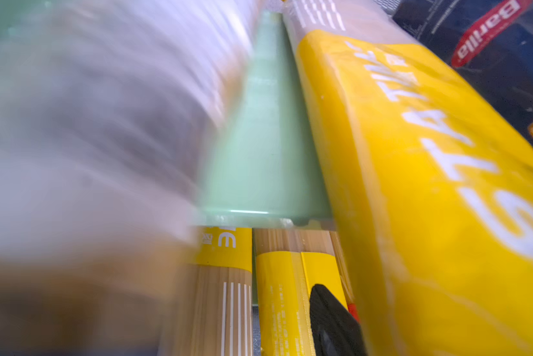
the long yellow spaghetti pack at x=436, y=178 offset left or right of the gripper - 5.3 centimetres to the right
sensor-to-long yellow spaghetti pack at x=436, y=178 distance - 5.8 centimetres
